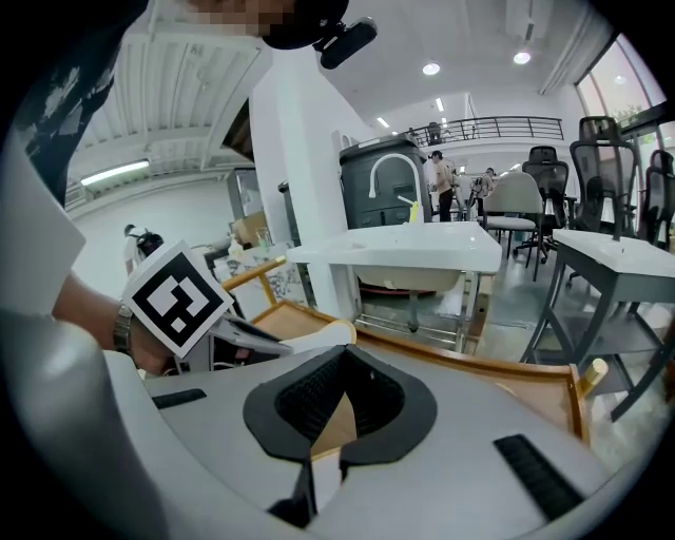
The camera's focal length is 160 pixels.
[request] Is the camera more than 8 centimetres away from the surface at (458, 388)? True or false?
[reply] True
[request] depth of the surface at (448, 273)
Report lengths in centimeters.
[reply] 36.8
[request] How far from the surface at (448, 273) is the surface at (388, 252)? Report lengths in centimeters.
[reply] 16.9
